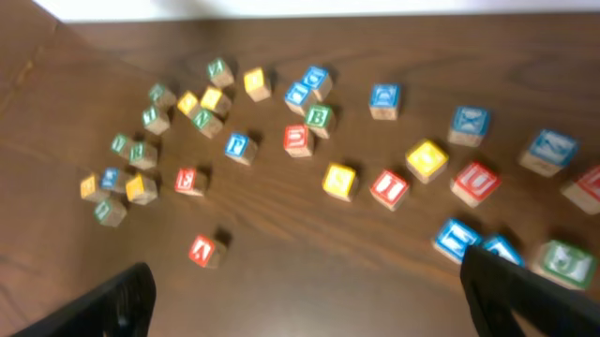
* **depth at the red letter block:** 330 millimetres
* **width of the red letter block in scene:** 32 millimetres
